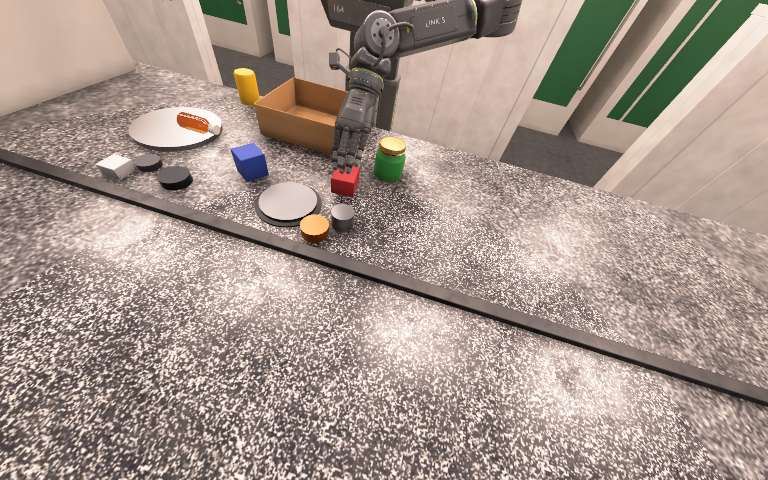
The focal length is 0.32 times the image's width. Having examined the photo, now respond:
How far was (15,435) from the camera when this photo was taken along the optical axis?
283 millimetres

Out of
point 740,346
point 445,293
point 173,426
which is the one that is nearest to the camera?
point 173,426

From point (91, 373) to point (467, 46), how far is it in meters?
2.45

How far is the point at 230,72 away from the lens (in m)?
2.95

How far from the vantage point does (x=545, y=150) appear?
9.212 feet

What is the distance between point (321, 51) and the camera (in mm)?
2240

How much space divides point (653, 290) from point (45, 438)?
3.089 ft

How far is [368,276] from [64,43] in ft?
3.14

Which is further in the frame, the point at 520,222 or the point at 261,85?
the point at 261,85

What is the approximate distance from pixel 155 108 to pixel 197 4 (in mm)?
2069

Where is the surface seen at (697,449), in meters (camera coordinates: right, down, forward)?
(0.425, 0.284, 0.367)

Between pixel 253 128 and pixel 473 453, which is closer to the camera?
pixel 473 453

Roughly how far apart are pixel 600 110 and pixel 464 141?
1611mm

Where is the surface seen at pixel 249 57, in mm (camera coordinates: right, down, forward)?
(-1635, -2219, 3287)

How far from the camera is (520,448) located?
339 mm

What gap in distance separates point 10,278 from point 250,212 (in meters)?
0.32

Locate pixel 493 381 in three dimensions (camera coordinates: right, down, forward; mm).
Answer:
(157, 202, 387)

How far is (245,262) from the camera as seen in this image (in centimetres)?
45.4

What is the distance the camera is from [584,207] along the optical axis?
0.70 m

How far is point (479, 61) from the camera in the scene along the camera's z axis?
2.00m

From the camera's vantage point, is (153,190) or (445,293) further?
(153,190)

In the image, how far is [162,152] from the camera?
60.3 cm

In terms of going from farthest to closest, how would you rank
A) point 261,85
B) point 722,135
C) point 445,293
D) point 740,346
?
point 261,85 → point 722,135 → point 740,346 → point 445,293
